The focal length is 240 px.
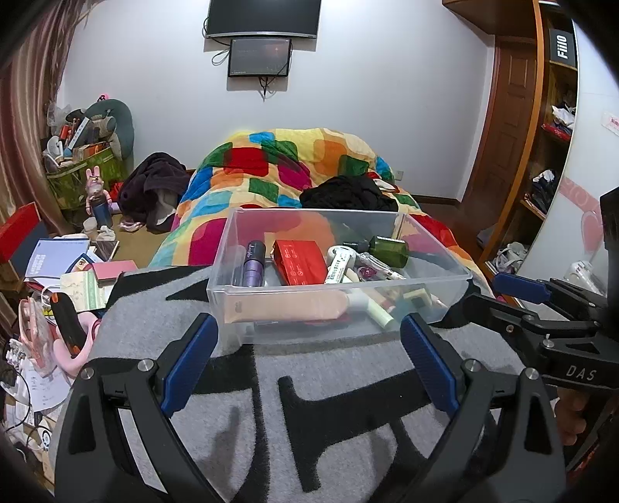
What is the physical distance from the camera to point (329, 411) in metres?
0.158

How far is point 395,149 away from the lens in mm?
1806

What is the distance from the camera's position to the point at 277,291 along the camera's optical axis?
0.564 feet

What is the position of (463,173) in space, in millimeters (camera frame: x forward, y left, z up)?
(2051, -1624, 804)

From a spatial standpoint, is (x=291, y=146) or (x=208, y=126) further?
(x=208, y=126)

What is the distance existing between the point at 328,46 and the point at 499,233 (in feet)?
5.529

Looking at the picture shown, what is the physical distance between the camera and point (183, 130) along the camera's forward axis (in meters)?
1.375

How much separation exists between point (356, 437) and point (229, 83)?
1791 mm

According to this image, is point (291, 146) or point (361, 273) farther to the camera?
point (291, 146)

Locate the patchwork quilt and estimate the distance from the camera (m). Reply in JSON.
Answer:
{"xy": [293, 163], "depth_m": 0.839}

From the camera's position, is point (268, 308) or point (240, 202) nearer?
point (268, 308)

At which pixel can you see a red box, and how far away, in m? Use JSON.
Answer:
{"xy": [299, 261], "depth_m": 0.278}

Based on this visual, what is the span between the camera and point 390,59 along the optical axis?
129.4cm

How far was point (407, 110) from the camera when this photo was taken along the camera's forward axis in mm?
1588

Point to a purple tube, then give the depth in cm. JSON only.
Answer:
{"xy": [253, 262], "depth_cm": 27.9}

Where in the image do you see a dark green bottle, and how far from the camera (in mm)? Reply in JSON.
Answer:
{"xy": [387, 251], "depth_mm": 319}

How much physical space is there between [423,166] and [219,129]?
1.778 metres

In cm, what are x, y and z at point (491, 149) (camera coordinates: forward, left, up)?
(160.1, -170.0, 94.4)

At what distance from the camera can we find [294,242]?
303 mm

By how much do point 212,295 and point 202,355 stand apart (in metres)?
0.079

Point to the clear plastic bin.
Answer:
(340, 305)

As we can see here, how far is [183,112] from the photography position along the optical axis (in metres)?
1.289
